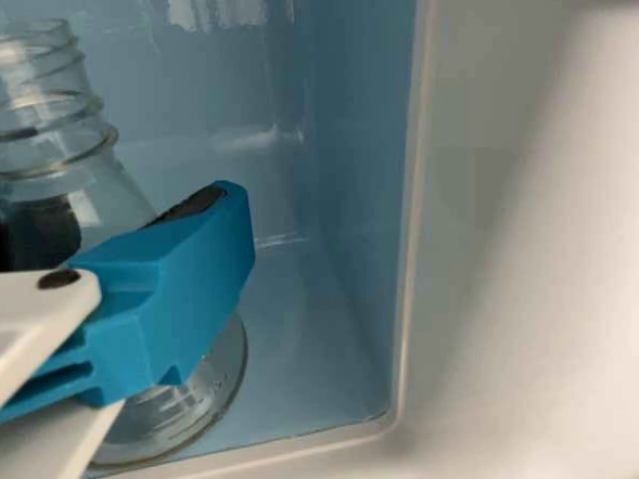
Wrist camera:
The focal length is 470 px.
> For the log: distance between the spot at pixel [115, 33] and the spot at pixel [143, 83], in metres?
0.023 metres
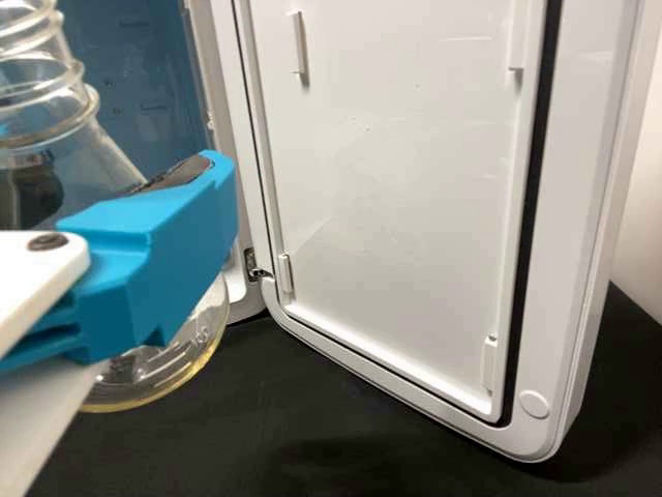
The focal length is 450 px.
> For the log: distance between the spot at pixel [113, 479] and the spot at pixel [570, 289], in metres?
0.303 metres
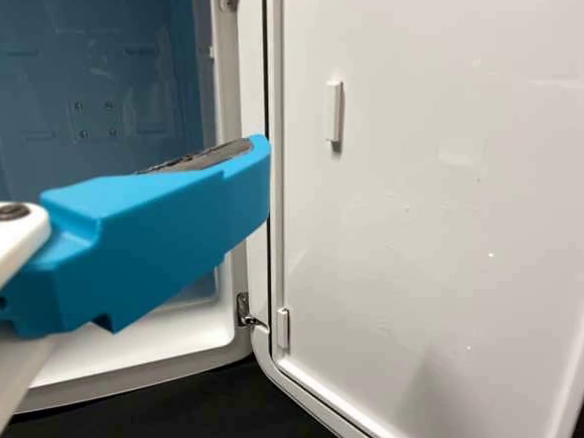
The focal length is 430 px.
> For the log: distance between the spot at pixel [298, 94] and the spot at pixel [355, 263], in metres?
0.113 metres
